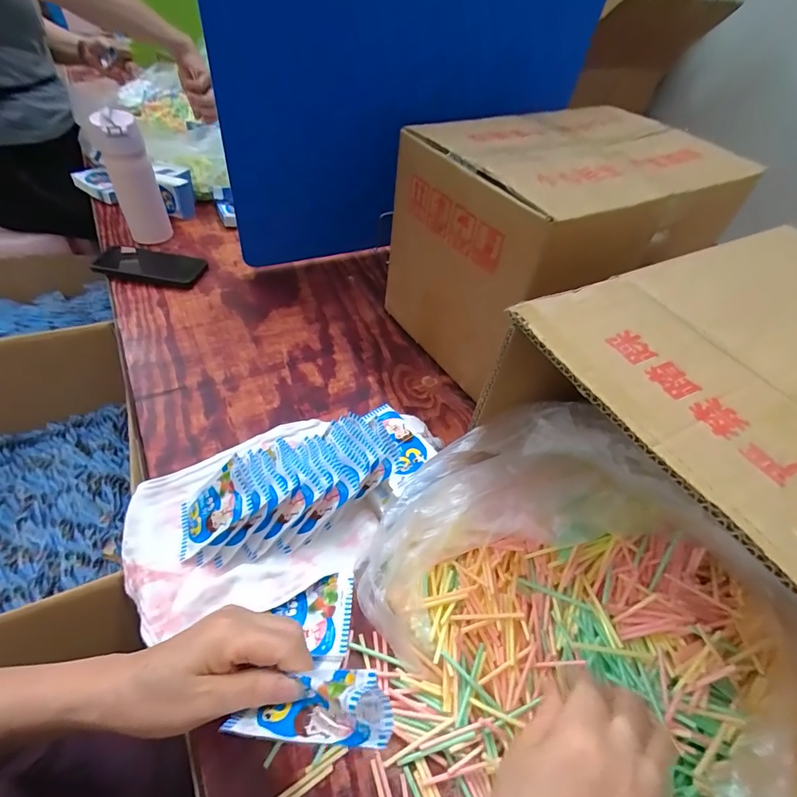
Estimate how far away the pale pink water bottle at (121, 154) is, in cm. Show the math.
Endpoints: (88, 81), (159, 244)
Real size ≈ 29.7 cm
Size in the image = √((159 - 88)² + (244 - 81)²) = 178 px
Focal length ≈ 430 px
Distance = focal length · real size / size in the image = 430 · 29.7 / 178 = 71.7 cm
